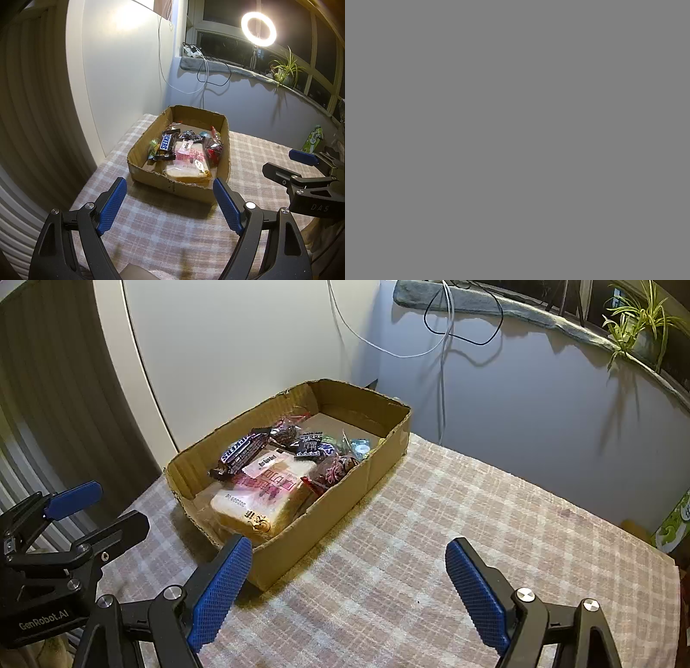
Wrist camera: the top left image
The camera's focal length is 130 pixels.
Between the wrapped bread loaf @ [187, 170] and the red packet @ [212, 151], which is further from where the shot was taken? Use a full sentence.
Between the red packet @ [212, 151] and the wrapped bread loaf @ [187, 170], the more distant from the lens is the red packet.

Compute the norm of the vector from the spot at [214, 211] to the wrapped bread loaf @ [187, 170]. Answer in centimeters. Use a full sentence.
The spot at [214, 211] and the wrapped bread loaf @ [187, 170] sit about 9.1 cm from each other.

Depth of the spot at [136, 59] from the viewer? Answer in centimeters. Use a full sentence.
The camera is separated from the spot at [136, 59] by 32.3 cm.

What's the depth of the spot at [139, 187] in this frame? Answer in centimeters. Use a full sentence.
From the lens, the spot at [139, 187] is about 23.5 cm away.

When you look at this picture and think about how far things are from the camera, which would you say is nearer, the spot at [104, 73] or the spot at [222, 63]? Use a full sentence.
For the spot at [104, 73] versus the spot at [222, 63], closer to the camera is the spot at [104, 73].

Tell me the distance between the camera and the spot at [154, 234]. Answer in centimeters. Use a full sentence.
The camera depth at the spot at [154, 234] is 16.7 cm.

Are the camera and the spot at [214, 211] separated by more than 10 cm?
yes

